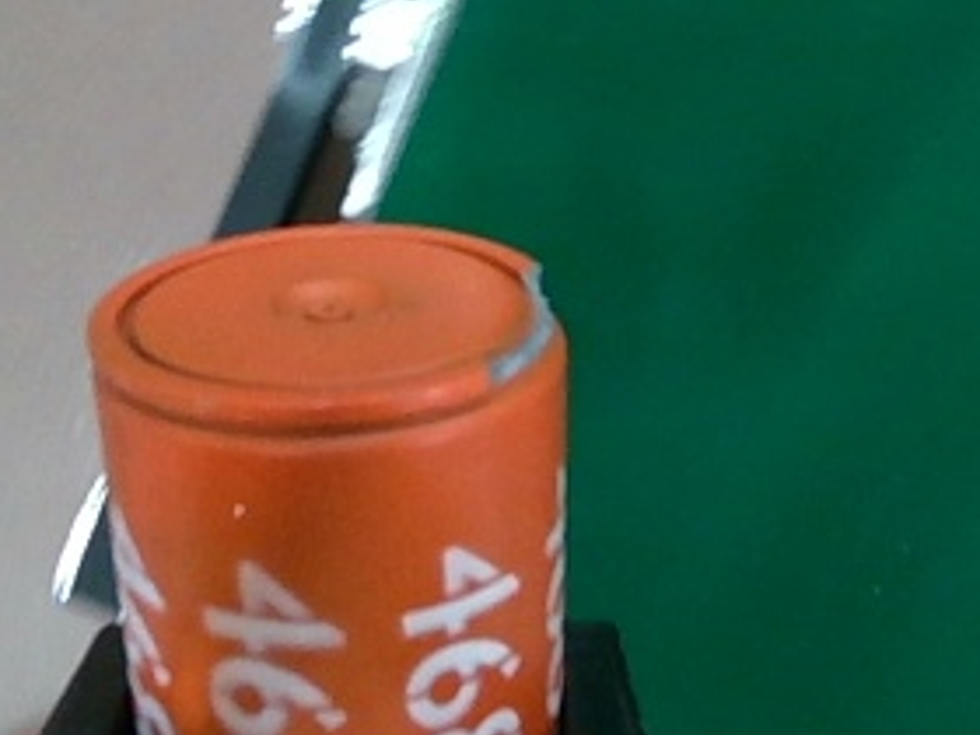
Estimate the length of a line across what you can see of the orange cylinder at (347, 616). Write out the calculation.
Physical span ≈ 4.2 cm
Endpoints: (120, 616), (561, 616)
Apparent span = 561 − 120 = 441 px
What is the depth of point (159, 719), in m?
0.128
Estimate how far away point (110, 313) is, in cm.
13.4
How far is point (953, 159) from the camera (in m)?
0.205
